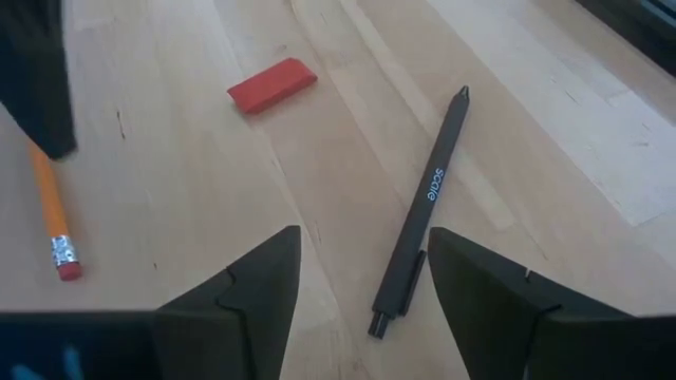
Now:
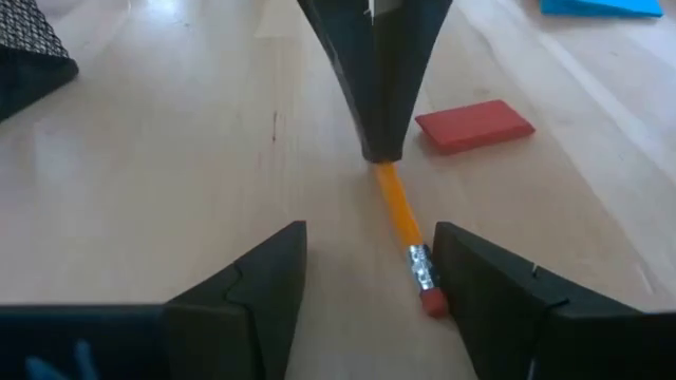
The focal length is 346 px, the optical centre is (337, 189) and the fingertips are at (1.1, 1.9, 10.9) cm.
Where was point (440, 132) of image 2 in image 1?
[246, 100]
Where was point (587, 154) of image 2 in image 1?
[354, 89]
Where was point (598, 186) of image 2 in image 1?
[362, 121]
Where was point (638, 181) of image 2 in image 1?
[388, 109]
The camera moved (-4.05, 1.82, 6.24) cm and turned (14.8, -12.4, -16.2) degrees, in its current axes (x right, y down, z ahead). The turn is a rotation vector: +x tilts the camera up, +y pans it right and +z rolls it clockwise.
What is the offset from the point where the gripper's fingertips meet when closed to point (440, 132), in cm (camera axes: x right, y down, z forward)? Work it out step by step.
Same point in image 1: (246, 100)
Lens distortion: small
Corrected for the turn = (246, 100) rotated by (-14.8, 12.4, 16.2) degrees = (338, 181)
Disparity in x = 338 - 440 = -102 px
Pixels from centre = 338 - 337 = 1 px
Depth = (focal length * move right - pixels from centre * move ahead) / disparity = (346 * (-4.05) - 1 * 6.24) / (-102) = (-1401.3 - 6.24) / (-102) = -1407.54 / (-102) = 13.8 cm
Right of the camera = (x - centre x) * depth / focal length = (440 - 337) * 13.8 / 346 = 4.1 cm
Down from the camera = (y - centre y) * depth / focal length = (132 - 189) * 13.8 / 346 = -2.3 cm
Offset = (right, down, depth) - fingertips = (4.1, -2.3, 13.8) - (1.1, 1.9, 10.9) = (3.0, -4.2, 2.9) cm
Between the fingers? no
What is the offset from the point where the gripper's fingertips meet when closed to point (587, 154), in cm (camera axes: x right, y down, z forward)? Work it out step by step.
Same point in image 1: (354, 89)
Lens distortion: small
Corrected for the turn = (354, 89) rotated by (-14.8, 12.4, 16.2) degrees = (444, 197)
Disparity in x = 444 - 587 = -143 px
Pixels from centre = 444 - 337 = 107 px
Depth = (focal length * move right - pixels from centre * move ahead) / disparity = (346 * (-4.05) - 107 * 6.24) / (-143) = (-1401.3 - 667.68) / (-143) = -2068.98 / (-143) = 14.5 cm
Right of the camera = (x - centre x) * depth / focal length = (587 - 337) * 14.5 / 346 = 10.5 cm
Down from the camera = (y - centre y) * depth / focal length = (154 - 189) * 14.5 / 346 = -1.5 cm
Offset = (right, down, depth) - fingertips = (10.5, -1.5, 14.5) - (1.1, 1.9, 10.9) = (9.4, -3.4, 3.6) cm
Between the fingers? no
